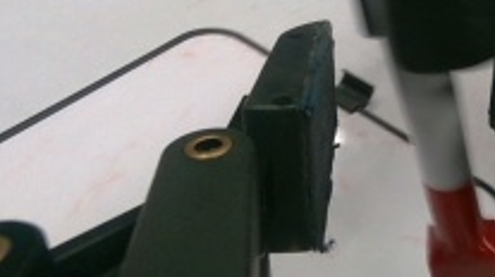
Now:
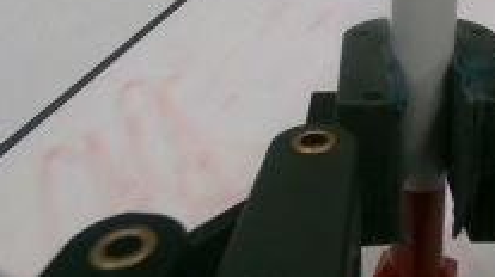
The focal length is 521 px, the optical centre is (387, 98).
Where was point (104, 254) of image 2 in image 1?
on the gripper
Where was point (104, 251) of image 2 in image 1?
on the gripper
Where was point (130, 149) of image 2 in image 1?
out of view
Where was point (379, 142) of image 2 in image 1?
on the gripper
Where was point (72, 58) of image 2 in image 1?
out of view
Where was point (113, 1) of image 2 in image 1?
out of view
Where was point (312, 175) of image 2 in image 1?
on the gripper
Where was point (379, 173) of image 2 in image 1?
on the gripper
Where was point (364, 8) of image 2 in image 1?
hidden
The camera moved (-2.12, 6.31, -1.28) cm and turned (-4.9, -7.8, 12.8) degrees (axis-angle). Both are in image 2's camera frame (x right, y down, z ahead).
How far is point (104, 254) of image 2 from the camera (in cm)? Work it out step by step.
In image 1: it moves with the camera, so can't triangulate
Estimated depth ≈ 5.8 cm
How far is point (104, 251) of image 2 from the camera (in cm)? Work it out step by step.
In image 1: it moves with the camera, so can't triangulate
Estimated depth ≈ 5.8 cm
